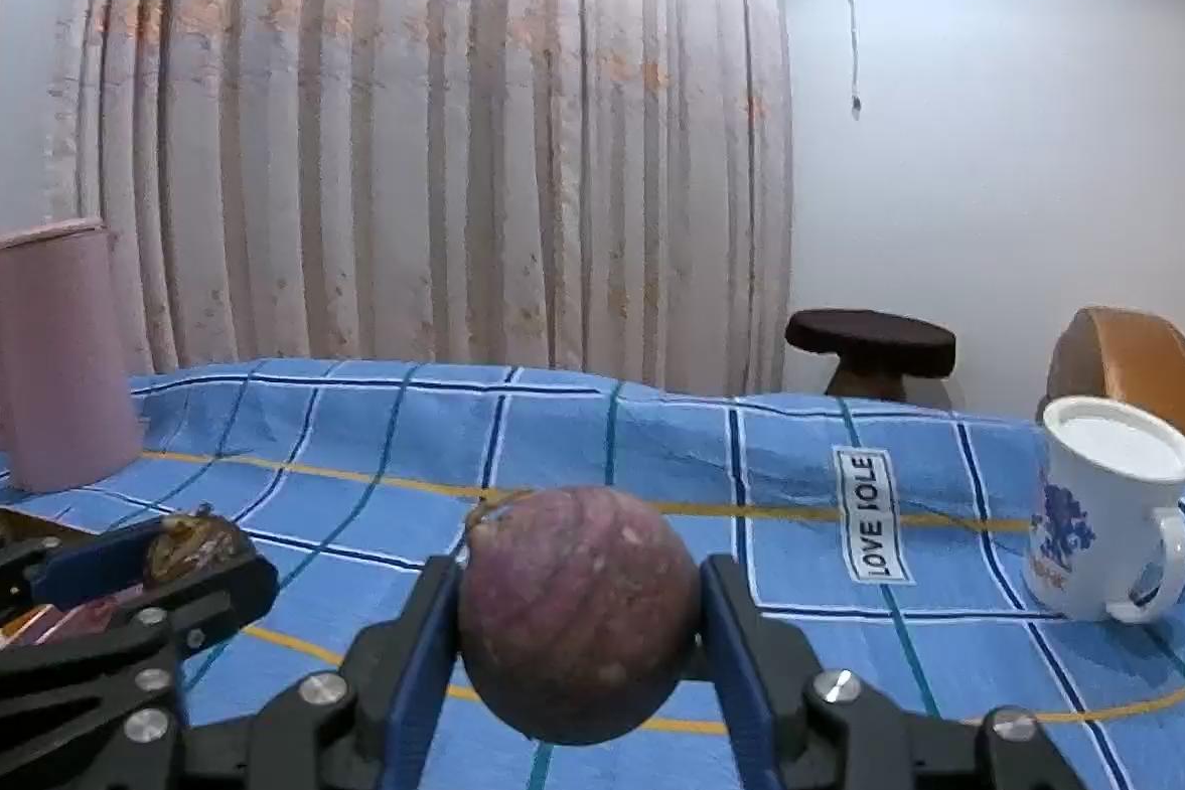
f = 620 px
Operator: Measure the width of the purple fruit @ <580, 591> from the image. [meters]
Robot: 0.042 m
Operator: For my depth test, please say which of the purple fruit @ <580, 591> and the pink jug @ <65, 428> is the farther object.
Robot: the pink jug
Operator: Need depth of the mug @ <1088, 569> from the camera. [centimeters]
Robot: 22.4 cm
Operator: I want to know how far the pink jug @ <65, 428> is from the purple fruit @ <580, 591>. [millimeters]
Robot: 502 mm
